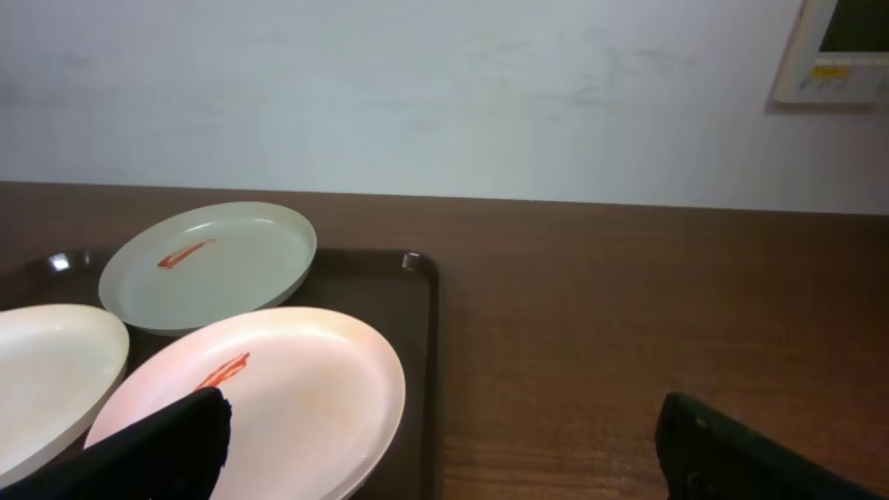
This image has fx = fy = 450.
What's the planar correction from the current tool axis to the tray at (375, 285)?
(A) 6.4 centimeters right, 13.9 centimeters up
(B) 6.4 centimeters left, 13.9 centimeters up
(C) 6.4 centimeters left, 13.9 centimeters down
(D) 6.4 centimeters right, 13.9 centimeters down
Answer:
C
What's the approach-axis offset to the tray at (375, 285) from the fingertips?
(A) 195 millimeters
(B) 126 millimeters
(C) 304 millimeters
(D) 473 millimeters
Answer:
C
